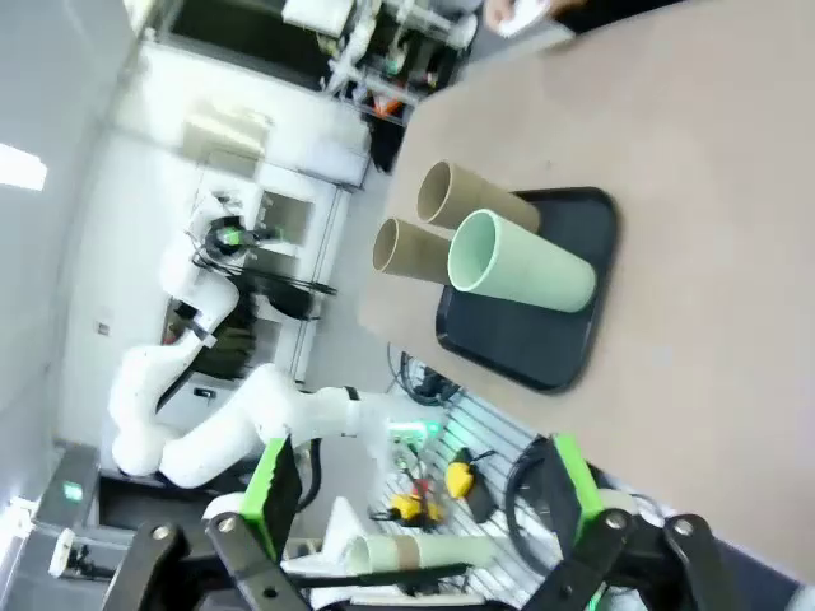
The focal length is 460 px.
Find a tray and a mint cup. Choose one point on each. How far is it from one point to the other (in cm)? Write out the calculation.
Tray: pixel (539, 346), depth: about 57.6 cm
Mint cup: pixel (497, 260), depth: about 43.2 cm
Difference in the image plane: about 12.4 cm
Depth difference = 57.6 - 43.2 = 14.4 cm
Total distance = sqrt(difference in the image plane^2 + depth difference^2) = sqrt(12.4^2 + 14.4^2) = 19.0 cm
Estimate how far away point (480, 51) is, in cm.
275.0
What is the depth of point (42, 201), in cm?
251.2
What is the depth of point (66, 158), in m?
2.746
